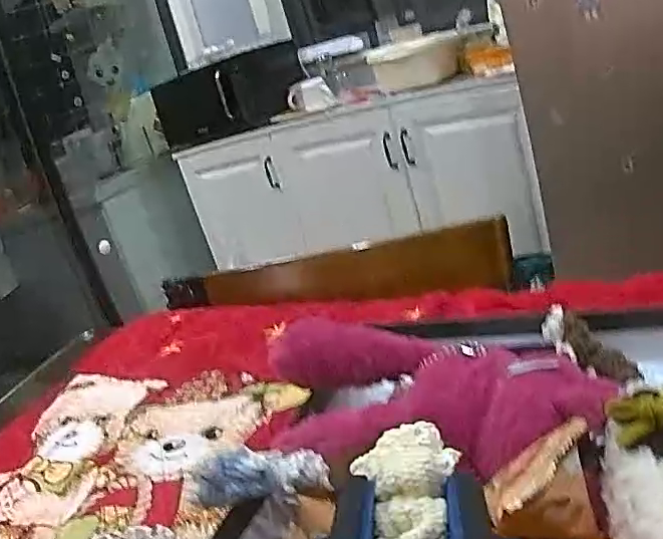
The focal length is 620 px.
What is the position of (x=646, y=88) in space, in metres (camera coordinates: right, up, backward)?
(0.571, 0.350, -1.006)

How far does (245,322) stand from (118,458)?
0.645 feet

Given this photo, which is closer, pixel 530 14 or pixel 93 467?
pixel 93 467

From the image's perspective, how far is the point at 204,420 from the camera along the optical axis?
0.457 meters

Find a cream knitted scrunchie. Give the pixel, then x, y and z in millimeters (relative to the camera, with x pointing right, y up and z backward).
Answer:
[412, 533], at (15, -50, -109)

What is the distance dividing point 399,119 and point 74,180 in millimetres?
1115

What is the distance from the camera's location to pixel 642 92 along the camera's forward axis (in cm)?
101.3

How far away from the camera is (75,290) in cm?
198.6

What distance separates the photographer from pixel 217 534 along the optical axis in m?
0.279

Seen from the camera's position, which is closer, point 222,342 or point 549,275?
point 222,342

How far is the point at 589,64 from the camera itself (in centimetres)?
104.3

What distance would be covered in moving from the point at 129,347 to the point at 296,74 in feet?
5.541

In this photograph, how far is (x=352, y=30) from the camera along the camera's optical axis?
218.7 centimetres

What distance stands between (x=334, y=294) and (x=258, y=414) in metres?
0.296

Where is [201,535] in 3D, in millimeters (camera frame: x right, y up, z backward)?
(-81, -154, -336)

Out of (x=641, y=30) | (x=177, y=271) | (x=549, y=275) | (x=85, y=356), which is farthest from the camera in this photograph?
(x=177, y=271)

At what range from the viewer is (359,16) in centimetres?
215.3

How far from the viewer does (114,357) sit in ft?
2.037
